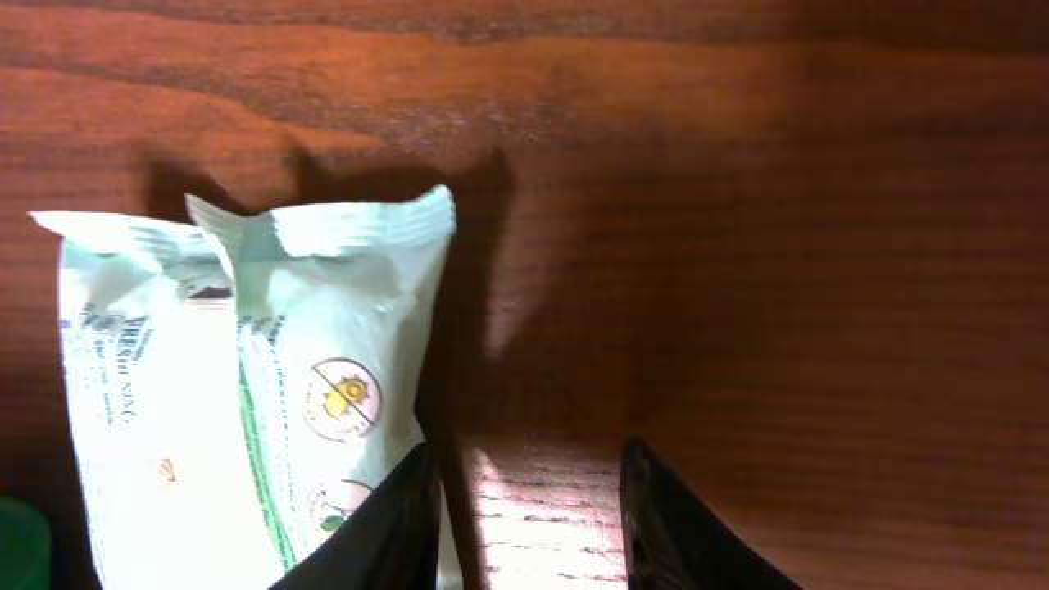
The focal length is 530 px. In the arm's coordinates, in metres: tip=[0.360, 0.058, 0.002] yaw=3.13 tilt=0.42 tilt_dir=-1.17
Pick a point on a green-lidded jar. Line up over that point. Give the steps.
Green-lidded jar: pixel (35, 556)
Going straight down, the gripper lands at: (530, 460)
Offset right in the picture ≈ -0.109 m
Offset up in the picture ≈ -0.025 m
Picture right, in the arm's axes = (cos(yaw), sin(yaw)) = (cos(3.13), sin(3.13)) = (-1.000, 0.012)
Picture up, in the arm's axes = (-sin(yaw), cos(yaw)) = (-0.012, -1.000)
Move = offset right × picture right + offset up × picture up = -0.109 × (-1.000, 0.012) + (-0.025) × (-0.012, -1.000) = (0.109, 0.024) m
Target = tip + move = (0.360, 0.058) + (0.109, 0.024) = (0.469, 0.082) m
Length of the move = √(0.109² + 0.024²) = 0.112 m
Lined up before the move (within 0.02 m)? 0.112 ≥ 0.02, so no
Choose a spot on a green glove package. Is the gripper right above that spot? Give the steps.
Green glove package: pixel (246, 320)
Going straight down, the gripper lands at: (530, 460)
Offset right in the picture ≈ -0.042 m
Offset up in the picture ≈ 0.031 m
Picture right, in the arm's axes = (cos(yaw), sin(yaw)) = (cos(3.13), sin(3.13)) = (-1.000, 0.012)
Picture up, in the arm's axes = (-sin(yaw), cos(yaw)) = (-0.012, -1.000)
Move = offset right × picture right + offset up × picture up = -0.042 × (-1.000, 0.012) + 0.031 × (-0.012, -1.000) = (0.042, -0.032) m
Target = tip + move = (0.360, 0.058) + (0.042, -0.032) = (0.402, 0.026) m
Length of the move = √(0.042² + (-0.032)²) = 0.053 m
Lined up (within 0.02 m)? 0.053 ≥ 0.02, so no
